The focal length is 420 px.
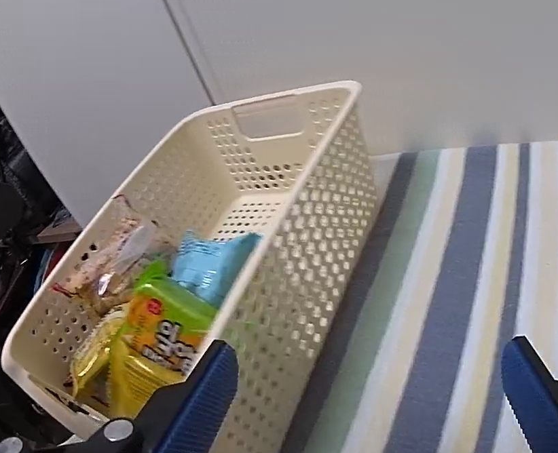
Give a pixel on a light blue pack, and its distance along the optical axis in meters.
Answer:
(212, 261), 0.266 meters

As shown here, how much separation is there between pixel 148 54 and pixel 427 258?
0.38 meters

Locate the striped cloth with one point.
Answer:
(473, 329)

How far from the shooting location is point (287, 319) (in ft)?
0.75

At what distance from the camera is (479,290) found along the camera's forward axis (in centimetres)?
25.2

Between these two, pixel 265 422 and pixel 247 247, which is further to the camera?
pixel 247 247

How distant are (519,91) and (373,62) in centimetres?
13.5

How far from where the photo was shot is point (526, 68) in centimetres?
29.4

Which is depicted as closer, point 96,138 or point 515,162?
point 515,162

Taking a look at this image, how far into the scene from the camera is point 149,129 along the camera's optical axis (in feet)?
1.73

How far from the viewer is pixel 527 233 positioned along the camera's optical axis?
267mm

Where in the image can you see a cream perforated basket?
[303,220]

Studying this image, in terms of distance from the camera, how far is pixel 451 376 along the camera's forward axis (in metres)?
0.22

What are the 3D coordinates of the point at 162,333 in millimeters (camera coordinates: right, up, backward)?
(-66, -58, -222)

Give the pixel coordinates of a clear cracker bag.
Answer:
(113, 254)

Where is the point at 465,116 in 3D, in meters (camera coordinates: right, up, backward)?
(0.169, 0.104, -0.352)

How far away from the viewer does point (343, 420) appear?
22.7 cm

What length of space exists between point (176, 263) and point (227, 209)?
150 mm

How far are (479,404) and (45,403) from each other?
9.81 inches

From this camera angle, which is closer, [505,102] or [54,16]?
[505,102]

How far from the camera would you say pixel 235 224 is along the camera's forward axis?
43.6cm
